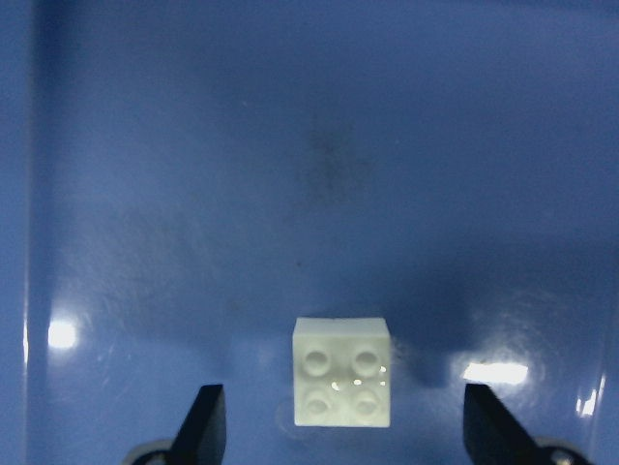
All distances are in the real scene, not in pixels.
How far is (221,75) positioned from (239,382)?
11.6 cm

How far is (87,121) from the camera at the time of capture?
0.167 metres

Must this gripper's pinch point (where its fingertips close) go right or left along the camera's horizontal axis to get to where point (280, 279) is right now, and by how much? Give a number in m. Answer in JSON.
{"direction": "left", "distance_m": 0.024}

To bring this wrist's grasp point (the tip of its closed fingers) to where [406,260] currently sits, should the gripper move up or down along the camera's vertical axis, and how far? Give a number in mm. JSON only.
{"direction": "up", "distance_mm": 48}

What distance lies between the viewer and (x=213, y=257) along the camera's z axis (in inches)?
6.69

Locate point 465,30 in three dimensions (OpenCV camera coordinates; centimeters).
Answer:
(5.3, -7.1, 15.6)

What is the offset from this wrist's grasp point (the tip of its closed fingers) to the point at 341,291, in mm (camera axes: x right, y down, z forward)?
(-1, -36, 8)

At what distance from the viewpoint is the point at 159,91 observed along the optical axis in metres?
0.164

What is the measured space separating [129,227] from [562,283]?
6.38 inches

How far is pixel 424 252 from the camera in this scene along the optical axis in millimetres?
165

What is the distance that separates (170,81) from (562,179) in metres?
0.145

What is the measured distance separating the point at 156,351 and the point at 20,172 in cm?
8.4

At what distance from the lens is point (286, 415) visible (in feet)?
0.578

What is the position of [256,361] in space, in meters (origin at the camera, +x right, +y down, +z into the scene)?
(-0.021, 0.049, 0.174)

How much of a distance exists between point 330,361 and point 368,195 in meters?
0.060

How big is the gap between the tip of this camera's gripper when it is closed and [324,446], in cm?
3.1

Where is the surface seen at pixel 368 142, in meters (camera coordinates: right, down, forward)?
(0.020, -0.033, 0.162)

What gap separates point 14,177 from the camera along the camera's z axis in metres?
0.165

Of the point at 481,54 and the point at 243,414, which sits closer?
the point at 481,54

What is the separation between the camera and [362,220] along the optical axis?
165 millimetres

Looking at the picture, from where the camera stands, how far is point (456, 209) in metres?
0.162

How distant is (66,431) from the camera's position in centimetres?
18.1

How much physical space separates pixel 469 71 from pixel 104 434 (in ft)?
0.647
